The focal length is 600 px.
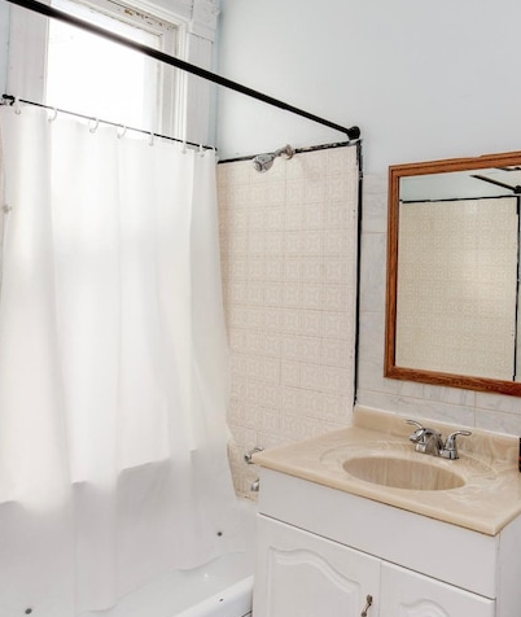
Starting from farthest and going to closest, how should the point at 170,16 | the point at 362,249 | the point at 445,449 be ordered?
the point at 170,16
the point at 362,249
the point at 445,449

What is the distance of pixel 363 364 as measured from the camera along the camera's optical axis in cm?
212

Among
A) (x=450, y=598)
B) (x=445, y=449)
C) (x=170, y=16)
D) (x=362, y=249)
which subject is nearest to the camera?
(x=450, y=598)

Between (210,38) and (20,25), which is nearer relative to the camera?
(20,25)

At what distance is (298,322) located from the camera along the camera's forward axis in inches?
91.3

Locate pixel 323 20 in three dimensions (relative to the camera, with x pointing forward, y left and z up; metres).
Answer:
(2.34, -0.24, 1.05)

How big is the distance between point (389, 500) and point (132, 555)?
1.10m

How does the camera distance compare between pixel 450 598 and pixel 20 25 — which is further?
pixel 20 25

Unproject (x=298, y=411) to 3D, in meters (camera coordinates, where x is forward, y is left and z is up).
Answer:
(2.30, -0.15, -0.40)

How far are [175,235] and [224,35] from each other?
1027 mm

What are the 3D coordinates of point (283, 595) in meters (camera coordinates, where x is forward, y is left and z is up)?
(1.68, -0.06, -0.84)

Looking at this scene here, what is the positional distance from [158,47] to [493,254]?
1689 mm

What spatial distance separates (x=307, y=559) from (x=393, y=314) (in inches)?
33.8

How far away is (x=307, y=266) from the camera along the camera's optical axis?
2301 millimetres

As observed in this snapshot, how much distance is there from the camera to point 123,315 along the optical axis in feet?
6.96

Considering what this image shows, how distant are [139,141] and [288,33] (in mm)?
778

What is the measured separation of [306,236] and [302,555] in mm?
1182

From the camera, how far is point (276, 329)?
2.39 meters

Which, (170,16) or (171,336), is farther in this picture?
(170,16)

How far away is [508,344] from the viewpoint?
1744 mm

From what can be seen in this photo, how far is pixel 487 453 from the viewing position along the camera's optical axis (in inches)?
69.2

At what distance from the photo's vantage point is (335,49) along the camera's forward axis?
90.1 inches

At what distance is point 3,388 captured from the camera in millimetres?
1825
